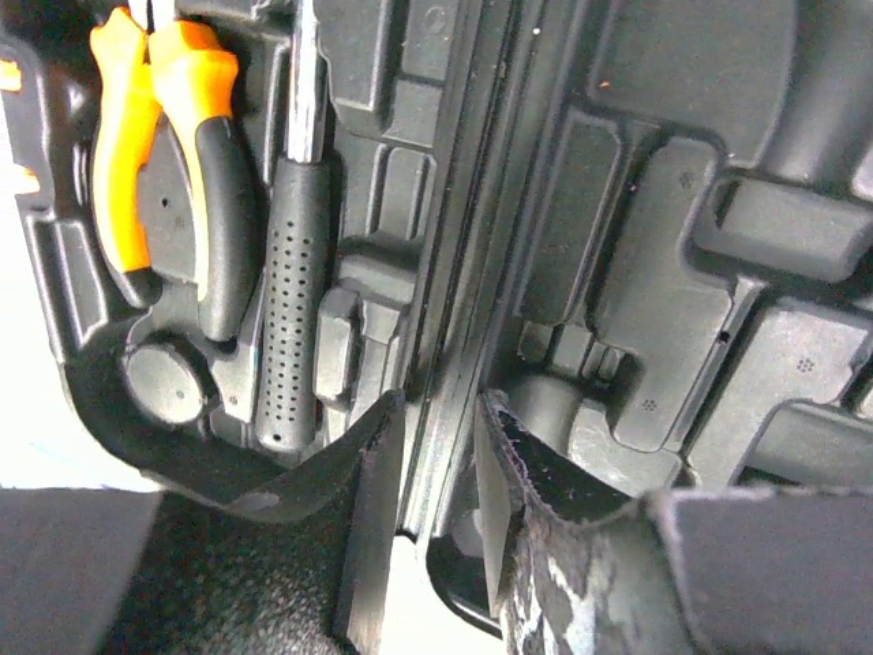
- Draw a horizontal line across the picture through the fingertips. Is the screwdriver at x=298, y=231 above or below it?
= above
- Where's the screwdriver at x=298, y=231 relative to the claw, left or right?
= left
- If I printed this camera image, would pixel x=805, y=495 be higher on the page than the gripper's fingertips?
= no
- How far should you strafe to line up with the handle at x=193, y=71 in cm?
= 6.6 left
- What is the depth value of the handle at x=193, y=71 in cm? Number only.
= 14.1
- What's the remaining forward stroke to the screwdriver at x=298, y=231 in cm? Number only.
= 4.1
